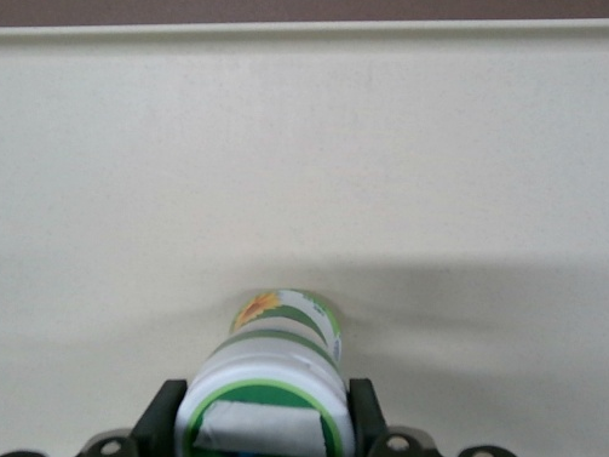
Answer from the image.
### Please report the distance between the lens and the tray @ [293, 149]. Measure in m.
Around 0.218 metres.

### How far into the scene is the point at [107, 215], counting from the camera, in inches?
Around 8.9 inches.

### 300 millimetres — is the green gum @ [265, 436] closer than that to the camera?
Yep.

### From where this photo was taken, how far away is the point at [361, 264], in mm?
Around 221 millimetres.

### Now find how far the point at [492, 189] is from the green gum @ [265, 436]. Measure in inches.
Around 6.0 inches.

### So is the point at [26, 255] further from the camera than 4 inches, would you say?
Yep.

